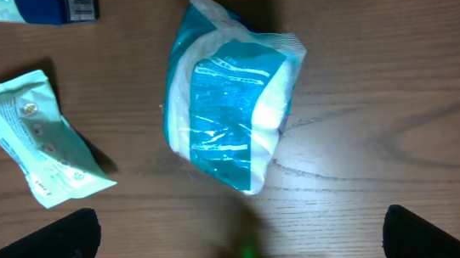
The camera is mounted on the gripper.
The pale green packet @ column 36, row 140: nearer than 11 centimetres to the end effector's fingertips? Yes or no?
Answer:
no
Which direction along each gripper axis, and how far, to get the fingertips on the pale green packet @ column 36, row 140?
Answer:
left: 16.5 centimetres, down: 4.1 centimetres and forward: 13.6 centimetres
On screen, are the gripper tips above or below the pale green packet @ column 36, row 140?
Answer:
below
